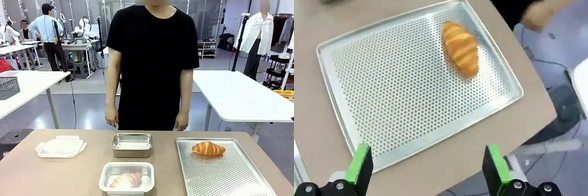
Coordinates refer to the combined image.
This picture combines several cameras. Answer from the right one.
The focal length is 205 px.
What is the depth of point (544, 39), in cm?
168.4
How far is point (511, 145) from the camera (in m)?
0.427
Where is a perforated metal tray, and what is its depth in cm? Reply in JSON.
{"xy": [393, 82], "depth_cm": 42.9}
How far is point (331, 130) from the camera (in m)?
0.383
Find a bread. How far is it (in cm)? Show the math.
Pixel: (461, 48)
Edge pixels: (450, 57), (474, 37)
Apparent size = √((474 − 450)² + (57 − 37)²) = 31 px
Real size ≈ 7.1 cm
Distance = focal length × real size / apparent size = 205 × 7.1 / 31 = 47.0 cm
